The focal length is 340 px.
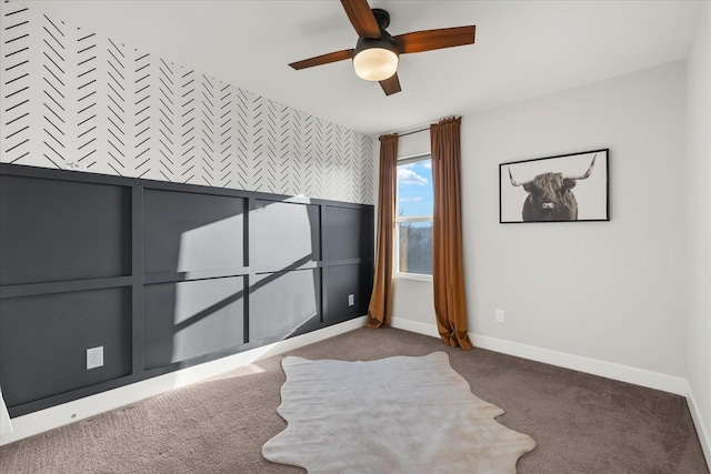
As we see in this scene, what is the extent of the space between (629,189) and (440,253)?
1.67m

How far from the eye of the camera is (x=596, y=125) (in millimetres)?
2803

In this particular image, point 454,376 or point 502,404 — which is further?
point 454,376

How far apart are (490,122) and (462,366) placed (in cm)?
236

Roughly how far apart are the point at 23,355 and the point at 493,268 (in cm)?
363

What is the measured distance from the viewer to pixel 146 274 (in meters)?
2.42

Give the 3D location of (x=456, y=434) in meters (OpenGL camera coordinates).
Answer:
(0.58, -1.14, -1.95)

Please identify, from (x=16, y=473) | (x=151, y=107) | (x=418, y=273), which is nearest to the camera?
(x=16, y=473)

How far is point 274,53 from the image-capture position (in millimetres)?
2418

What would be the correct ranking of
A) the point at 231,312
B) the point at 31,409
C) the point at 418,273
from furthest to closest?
the point at 418,273
the point at 231,312
the point at 31,409

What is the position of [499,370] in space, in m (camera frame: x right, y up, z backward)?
(1.23, -1.14, -2.90)

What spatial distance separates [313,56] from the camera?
2.45m

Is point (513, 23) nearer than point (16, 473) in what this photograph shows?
No

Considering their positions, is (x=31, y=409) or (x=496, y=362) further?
(x=496, y=362)

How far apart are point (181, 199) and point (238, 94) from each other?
1.07 metres

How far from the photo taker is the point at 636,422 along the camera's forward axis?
2088mm

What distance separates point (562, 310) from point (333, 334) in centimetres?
230

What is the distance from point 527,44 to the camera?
7.47 ft

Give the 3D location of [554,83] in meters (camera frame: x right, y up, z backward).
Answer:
(1.68, 1.29, -2.85)

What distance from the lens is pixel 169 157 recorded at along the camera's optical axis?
8.42 feet

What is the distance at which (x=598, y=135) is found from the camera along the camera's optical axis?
279 cm

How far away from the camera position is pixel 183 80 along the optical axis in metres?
2.64

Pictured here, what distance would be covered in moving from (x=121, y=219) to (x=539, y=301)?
3.47 m
